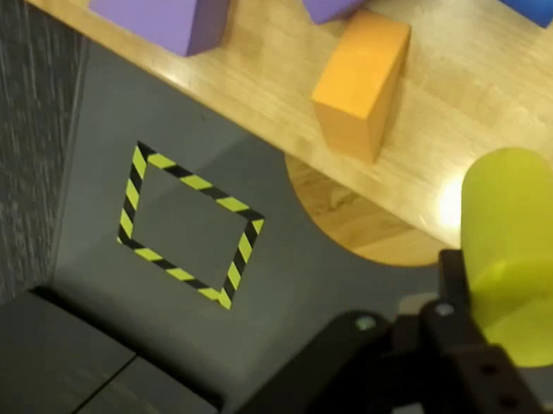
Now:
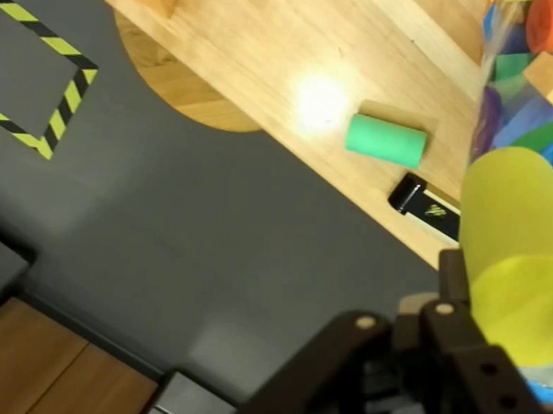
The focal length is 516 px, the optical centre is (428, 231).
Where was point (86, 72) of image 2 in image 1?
[255, 223]
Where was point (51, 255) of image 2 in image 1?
[234, 398]
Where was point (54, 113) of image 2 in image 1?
[230, 265]
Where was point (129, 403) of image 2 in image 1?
out of view
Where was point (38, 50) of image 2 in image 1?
[214, 212]
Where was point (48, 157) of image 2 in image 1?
[228, 306]
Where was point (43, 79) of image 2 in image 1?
[218, 237]
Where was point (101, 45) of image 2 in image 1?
[266, 195]
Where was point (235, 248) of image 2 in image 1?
hidden
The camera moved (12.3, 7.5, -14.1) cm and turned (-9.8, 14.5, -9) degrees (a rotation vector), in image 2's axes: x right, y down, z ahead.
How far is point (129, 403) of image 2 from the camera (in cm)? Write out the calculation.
Same point in image 1: out of view, so can't triangulate
Depth by eye ≈ 197.9 cm
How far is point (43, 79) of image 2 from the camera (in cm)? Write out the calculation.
Same point in image 1: (218, 237)
Lens distortion: small
Corrected for the turn = (218, 237) rotated by (9.8, -14.5, 9) degrees = (48, 91)
Shift in y = 91 − 79 = 12 px
Pixels from centre = 91 − 231 = -140 px
Depth = (focal length × move down − pixels from centre × move ahead) ÷ shift = (516 × 7.5 − (-140) × (-14.1)) ÷ 12 = (3870 − 1974) ÷ 12 = 1896 ÷ 12 = 158.0 cm
